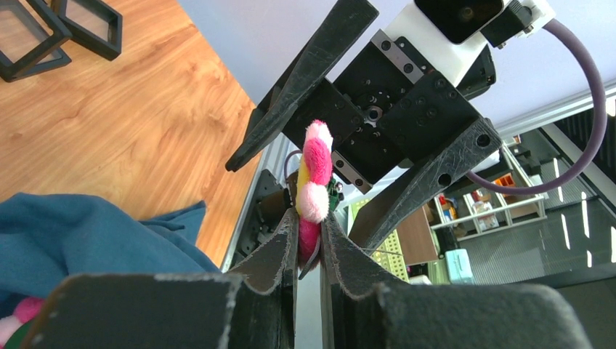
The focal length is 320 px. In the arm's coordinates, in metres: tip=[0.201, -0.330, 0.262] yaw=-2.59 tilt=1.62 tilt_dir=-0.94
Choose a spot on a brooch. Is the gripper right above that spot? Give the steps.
Brooch: pixel (314, 182)
Going straight down, the gripper lands at: (47, 320)
Offset right in the picture ≈ -0.025 m, ignoring height (the point only appears right of the landing spot because of the viewpoint)
Offset up in the picture ≈ -0.008 m, ignoring height (the point only appears above the landing spot because of the viewpoint)
Picture right, in the arm's axes = (cos(yaw), sin(yaw)) = (cos(-2.59), sin(-2.59)) = (-0.852, -0.524)
Picture up, in the arm's axes = (-sin(yaw), cos(yaw)) = (0.524, -0.852)
Move = offset right · picture right + offset up · picture up = -0.025 · (-0.852, -0.524) + (-0.008) · (0.524, -0.852) = (0.017, 0.020) m
Target = tip + move = (0.201, -0.330) + (0.017, 0.020) = (0.218, -0.310) m
Distance to move = √(0.017² + 0.020²) = 0.026 m
Lined up (within 0.02 m)? 0.026 ≥ 0.02, so no
